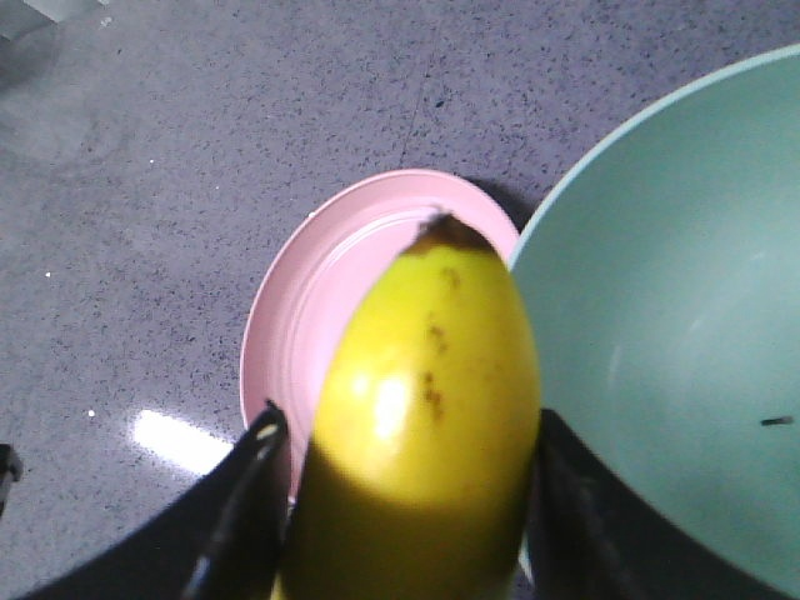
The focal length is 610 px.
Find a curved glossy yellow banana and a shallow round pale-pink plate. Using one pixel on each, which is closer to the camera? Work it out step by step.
Curved glossy yellow banana: pixel (409, 513), depth ≈ 9.1 cm
Shallow round pale-pink plate: pixel (348, 240), depth ≈ 38.8 cm
Comparison: 9.1 < 38.8
Closer: curved glossy yellow banana
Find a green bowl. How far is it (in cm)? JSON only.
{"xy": [656, 261], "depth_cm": 24.5}
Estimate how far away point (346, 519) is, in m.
0.094
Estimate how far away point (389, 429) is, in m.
0.093
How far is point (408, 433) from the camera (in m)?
0.092
